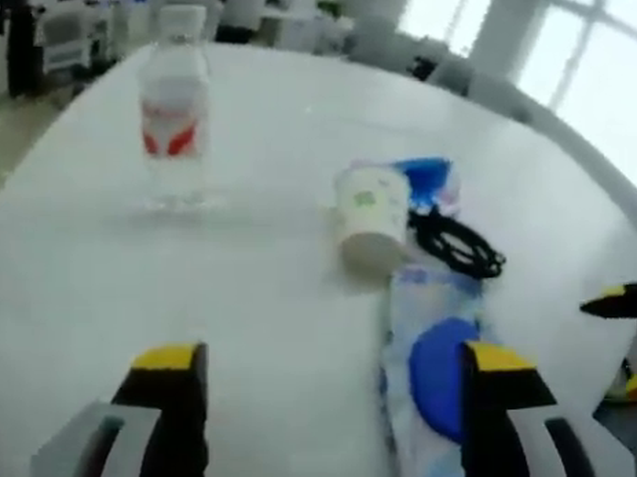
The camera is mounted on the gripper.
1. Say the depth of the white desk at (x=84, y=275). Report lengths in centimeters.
17.3 cm
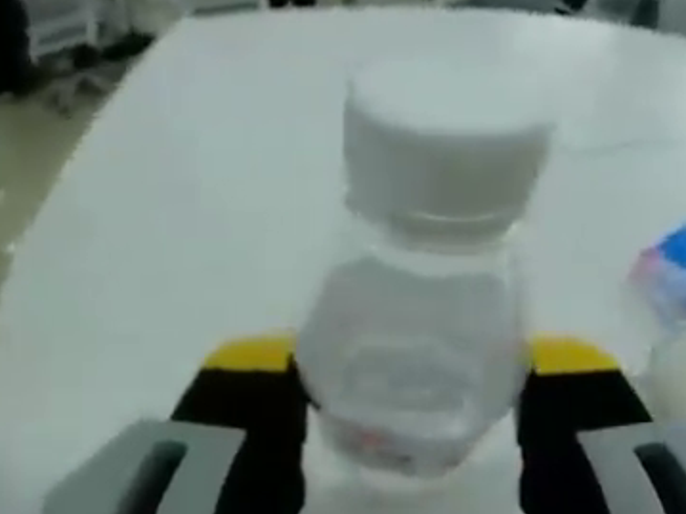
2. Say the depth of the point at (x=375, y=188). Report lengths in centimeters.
6.4 cm
